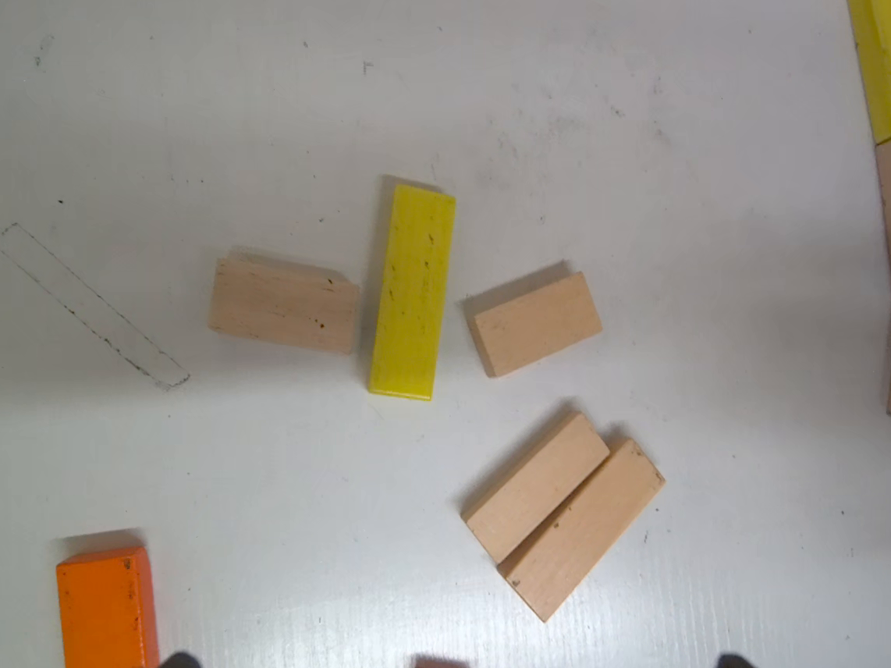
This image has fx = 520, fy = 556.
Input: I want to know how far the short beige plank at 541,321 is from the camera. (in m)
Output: 0.24 metres.
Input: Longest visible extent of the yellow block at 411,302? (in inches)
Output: 3 inches.
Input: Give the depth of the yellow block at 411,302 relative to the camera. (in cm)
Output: 23 centimetres.
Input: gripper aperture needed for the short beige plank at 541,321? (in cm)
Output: 3 centimetres.
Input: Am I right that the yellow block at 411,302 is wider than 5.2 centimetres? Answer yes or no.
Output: No.
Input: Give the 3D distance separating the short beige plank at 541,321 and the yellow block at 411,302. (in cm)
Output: 6 centimetres.
